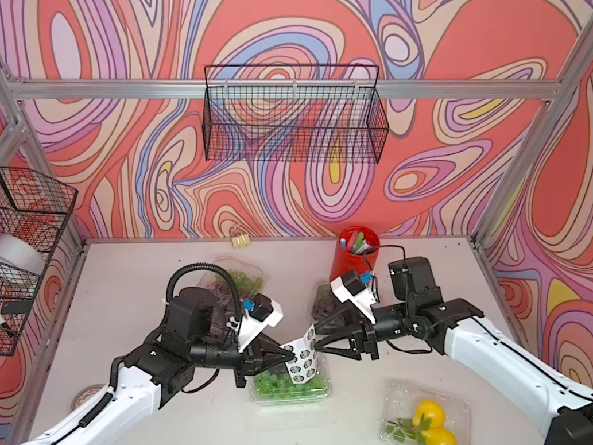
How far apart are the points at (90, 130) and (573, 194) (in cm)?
107.9
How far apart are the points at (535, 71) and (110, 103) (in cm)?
93.4
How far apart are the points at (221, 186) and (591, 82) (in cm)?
83.5
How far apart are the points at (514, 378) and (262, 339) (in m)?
0.352
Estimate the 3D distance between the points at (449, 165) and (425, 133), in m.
0.128
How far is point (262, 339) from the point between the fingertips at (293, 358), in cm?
7.1
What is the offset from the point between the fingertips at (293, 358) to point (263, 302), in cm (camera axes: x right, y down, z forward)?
-5.2, -9.9, -9.0
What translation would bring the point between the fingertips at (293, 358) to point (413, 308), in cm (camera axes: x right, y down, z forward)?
18.3, -8.9, -5.8
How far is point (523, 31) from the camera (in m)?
0.849
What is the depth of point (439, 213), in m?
1.214
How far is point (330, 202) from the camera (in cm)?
118.1
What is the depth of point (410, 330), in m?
0.668
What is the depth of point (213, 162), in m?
1.083
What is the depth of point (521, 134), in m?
1.014
